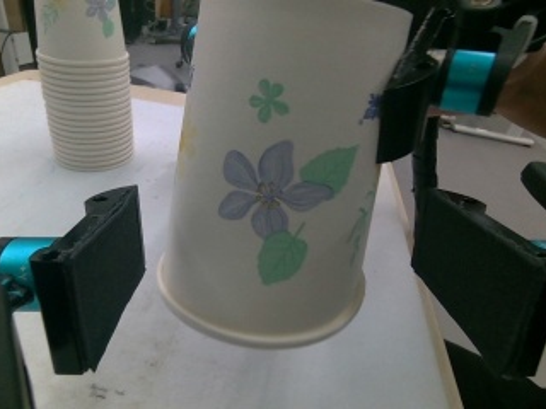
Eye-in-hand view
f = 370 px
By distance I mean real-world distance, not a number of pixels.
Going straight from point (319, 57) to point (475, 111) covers 42 mm.
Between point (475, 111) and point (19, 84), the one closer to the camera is point (475, 111).
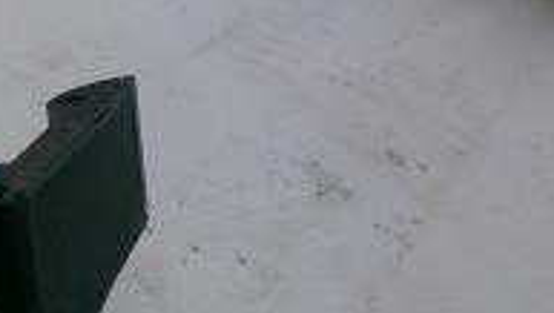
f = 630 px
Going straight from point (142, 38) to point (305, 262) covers 135 mm.
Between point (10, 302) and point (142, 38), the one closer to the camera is point (10, 302).
